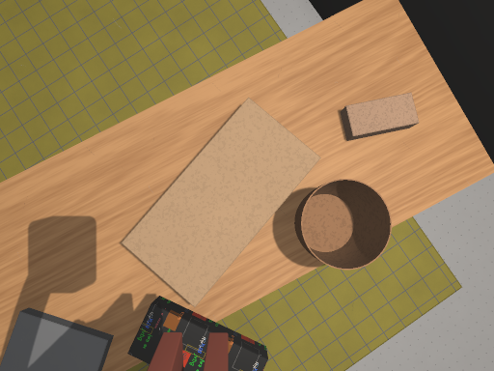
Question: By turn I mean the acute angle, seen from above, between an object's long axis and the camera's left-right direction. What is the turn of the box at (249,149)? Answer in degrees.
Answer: 50°

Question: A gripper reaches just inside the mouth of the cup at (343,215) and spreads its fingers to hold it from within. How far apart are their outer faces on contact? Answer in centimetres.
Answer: 7.5 centimeters

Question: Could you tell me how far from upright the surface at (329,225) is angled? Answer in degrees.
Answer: 90°

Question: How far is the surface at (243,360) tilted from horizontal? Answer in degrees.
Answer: 0°

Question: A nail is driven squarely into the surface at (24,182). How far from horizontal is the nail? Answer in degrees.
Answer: 90°

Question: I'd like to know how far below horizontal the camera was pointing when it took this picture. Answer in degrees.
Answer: 85°

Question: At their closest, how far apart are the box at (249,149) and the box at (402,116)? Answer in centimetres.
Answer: 4.4 centimeters

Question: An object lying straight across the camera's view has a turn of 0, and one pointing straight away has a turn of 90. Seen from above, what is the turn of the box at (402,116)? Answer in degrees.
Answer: 12°

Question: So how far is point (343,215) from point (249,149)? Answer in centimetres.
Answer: 12.6 centimeters

